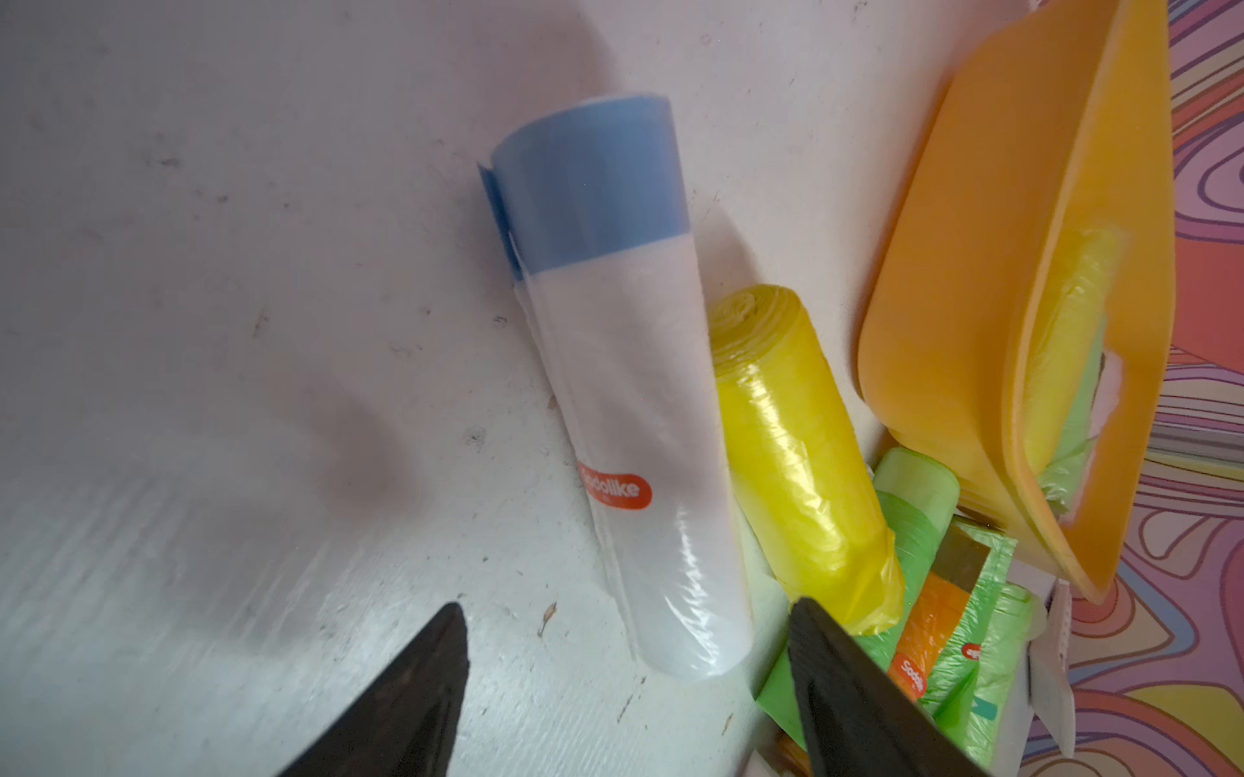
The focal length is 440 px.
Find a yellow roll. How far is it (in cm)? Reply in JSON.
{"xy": [795, 443], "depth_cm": 13.7}
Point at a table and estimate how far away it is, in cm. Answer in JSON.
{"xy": [202, 269], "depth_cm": 8.7}
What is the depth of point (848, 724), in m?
0.07
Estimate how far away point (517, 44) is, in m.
0.12
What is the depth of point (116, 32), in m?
0.08
